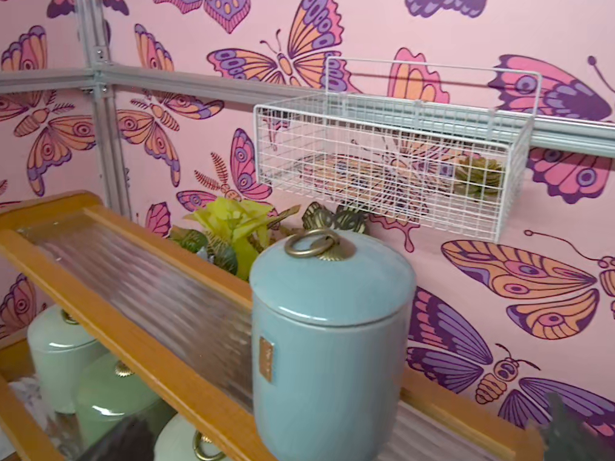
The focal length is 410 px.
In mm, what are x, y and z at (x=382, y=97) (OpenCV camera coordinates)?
(98, -161, 514)

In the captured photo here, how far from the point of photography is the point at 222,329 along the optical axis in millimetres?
304

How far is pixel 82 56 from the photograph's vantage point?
2.661 ft

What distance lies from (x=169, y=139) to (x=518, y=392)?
0.723 metres

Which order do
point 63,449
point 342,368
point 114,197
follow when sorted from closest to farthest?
point 342,368
point 63,449
point 114,197

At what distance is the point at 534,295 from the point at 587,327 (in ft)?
0.229

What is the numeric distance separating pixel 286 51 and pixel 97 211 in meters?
0.334

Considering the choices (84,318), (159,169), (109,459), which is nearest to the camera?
(109,459)

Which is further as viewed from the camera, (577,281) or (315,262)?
(577,281)

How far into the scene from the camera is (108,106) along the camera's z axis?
0.853 m

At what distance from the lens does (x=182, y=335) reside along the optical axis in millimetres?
299

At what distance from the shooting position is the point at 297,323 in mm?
172

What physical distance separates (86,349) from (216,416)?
0.214 m

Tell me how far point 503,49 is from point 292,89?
0.920 ft

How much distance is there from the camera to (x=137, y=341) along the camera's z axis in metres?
0.287

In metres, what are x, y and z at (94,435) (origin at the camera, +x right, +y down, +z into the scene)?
(-0.158, 0.142, 0.332)

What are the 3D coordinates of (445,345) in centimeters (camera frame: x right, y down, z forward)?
(21.2, 16.2, 61.4)

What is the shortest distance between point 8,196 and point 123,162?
0.682ft

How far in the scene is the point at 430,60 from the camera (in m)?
0.500

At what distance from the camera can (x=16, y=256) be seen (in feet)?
1.265

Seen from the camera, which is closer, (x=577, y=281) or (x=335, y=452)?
(x=335, y=452)

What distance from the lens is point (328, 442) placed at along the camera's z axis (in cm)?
19.2

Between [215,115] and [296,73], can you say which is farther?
[215,115]
